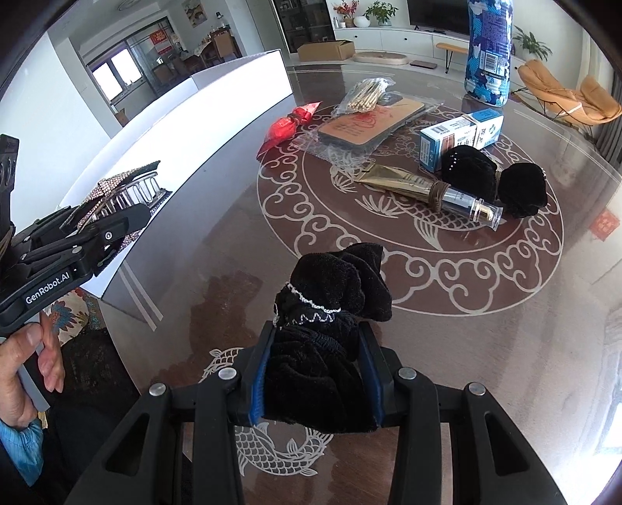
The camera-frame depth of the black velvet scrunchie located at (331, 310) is 4.2in.
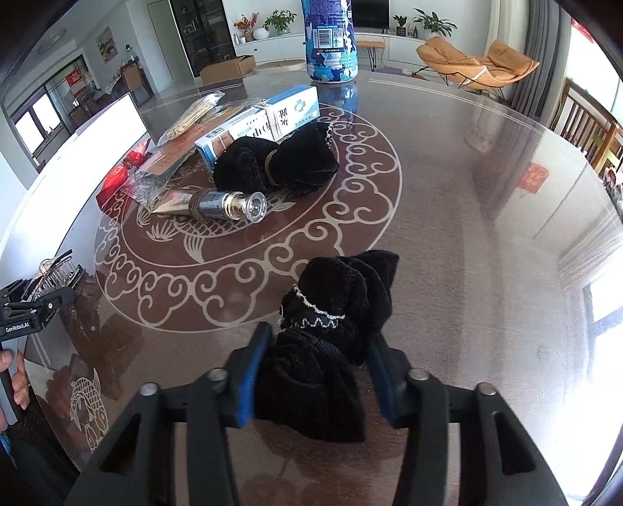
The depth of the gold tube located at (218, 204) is 6.1in.
